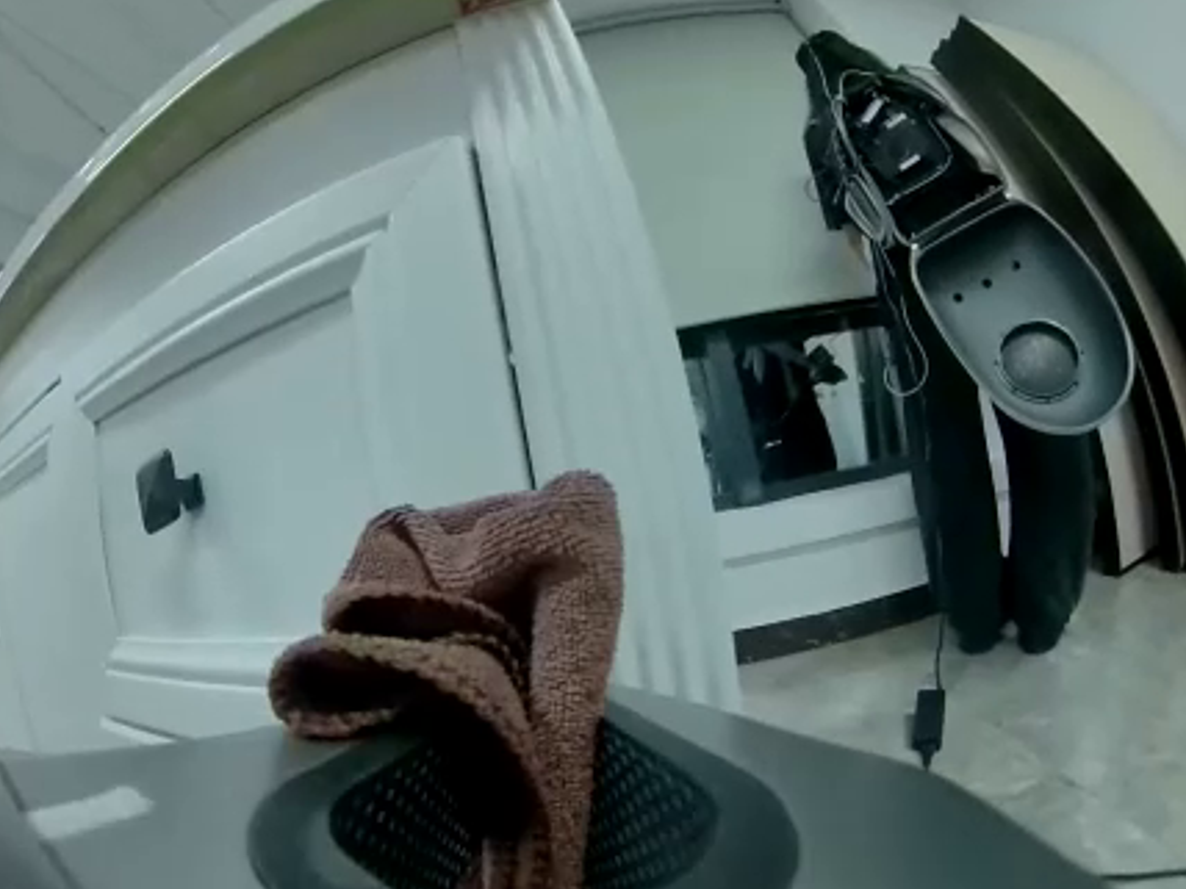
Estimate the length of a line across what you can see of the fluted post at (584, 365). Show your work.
Physical size ≈ 4.9 cm
Endpoints: (519, 381), (678, 344)
Size in pixels = √((678 − 519)² + (381 − 344)²) = 163 px
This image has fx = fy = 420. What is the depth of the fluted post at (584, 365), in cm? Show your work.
Depth = focal length × physical size ÷ size in pixels = 420 × 4.9 ÷ 163 = 12.6 cm
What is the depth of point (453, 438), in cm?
12.8
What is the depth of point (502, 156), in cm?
12.8
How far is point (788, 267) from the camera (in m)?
1.22
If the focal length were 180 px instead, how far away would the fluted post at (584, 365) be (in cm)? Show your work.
Depth = focal length × physical size ÷ size in pixels = 180 × 4.9 ÷ 163 = 5.4 cm
